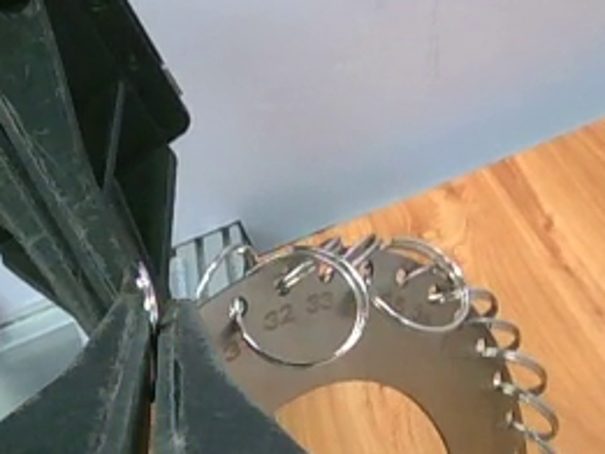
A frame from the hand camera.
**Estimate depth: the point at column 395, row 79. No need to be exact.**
The camera is separated from the point at column 395, row 79 by 868 millimeters.

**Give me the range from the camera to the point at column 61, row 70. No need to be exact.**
The point at column 61, row 70 is at a depth of 173 millimeters.

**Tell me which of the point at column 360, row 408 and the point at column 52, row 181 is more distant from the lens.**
Of the point at column 360, row 408 and the point at column 52, row 181, the one sitting further away is the point at column 360, row 408.

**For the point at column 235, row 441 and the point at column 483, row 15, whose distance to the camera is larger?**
In this photo, of the point at column 235, row 441 and the point at column 483, row 15, the more distant one is the point at column 483, row 15.

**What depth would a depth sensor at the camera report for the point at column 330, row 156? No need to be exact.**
The z-distance from the camera to the point at column 330, row 156 is 902 millimeters.

